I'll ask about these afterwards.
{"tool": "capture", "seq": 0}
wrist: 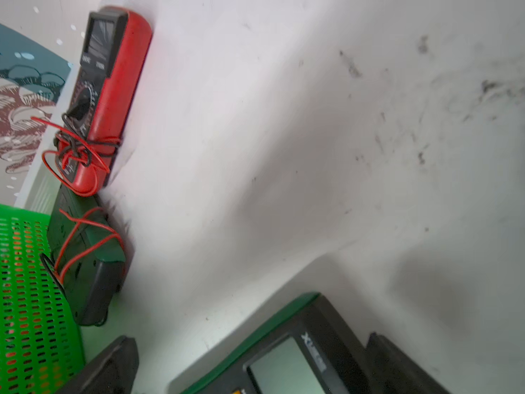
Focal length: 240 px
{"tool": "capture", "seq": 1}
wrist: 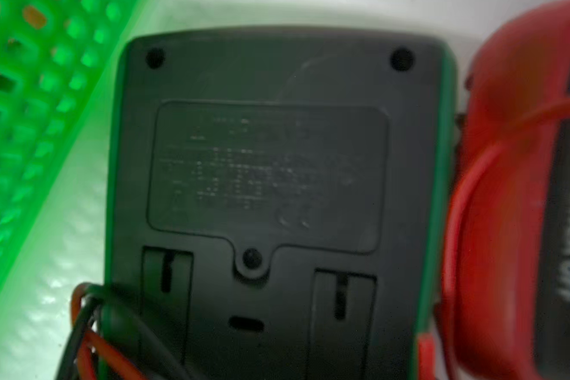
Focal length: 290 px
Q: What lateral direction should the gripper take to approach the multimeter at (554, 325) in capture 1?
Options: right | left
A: right
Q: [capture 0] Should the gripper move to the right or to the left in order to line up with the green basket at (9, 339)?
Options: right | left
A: left
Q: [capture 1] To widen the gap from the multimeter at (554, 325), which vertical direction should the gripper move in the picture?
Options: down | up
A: down
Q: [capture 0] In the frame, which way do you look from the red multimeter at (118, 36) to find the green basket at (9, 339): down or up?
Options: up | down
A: down
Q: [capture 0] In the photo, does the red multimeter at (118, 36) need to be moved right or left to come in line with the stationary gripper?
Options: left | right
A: right
